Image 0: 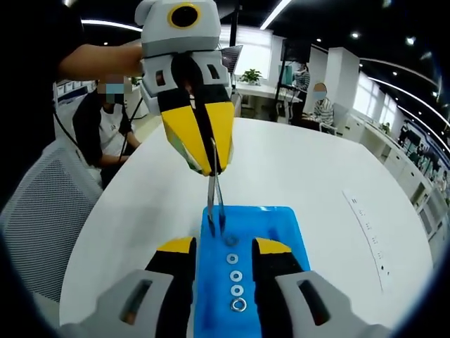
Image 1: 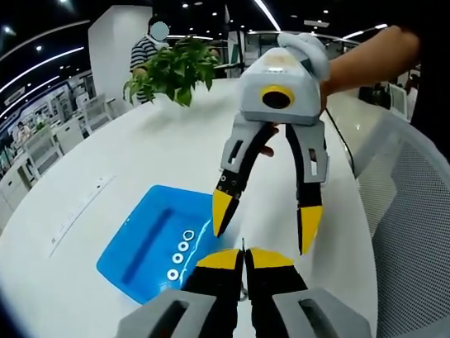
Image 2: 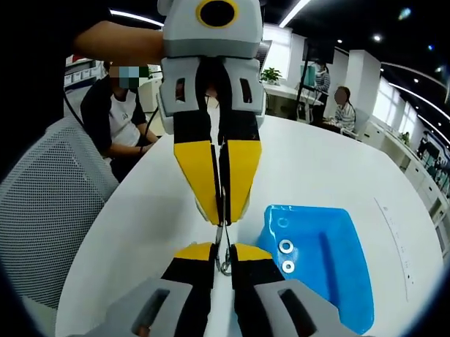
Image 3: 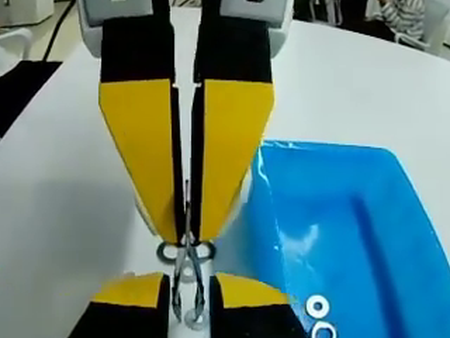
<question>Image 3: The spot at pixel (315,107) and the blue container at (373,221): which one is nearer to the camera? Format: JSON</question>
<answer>{"result": "blue container at (373,221)"}</answer>
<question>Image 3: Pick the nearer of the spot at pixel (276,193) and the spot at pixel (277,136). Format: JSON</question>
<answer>{"result": "spot at pixel (276,193)"}</answer>
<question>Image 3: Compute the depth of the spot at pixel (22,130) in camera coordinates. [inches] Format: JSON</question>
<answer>{"result_in": 9.9}</answer>
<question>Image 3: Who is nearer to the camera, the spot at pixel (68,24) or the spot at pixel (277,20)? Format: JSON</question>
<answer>{"result": "spot at pixel (277,20)"}</answer>
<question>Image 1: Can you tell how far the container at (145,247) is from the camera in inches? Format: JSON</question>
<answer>{"result_in": 9.0}</answer>
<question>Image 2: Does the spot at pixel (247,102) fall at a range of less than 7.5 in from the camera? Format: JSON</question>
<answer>{"result": true}</answer>
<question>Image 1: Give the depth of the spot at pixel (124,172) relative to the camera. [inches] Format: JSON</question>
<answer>{"result_in": 16.4}</answer>
